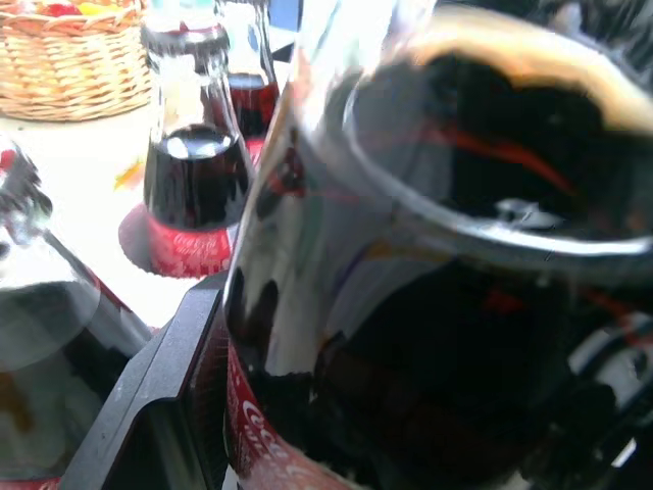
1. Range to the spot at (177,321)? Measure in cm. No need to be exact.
7 cm
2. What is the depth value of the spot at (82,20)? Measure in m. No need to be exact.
0.33 m
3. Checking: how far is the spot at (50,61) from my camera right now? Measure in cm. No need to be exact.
34 cm
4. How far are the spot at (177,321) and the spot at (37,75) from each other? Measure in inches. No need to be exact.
15 in
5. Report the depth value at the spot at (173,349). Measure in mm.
66 mm
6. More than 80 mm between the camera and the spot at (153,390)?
no
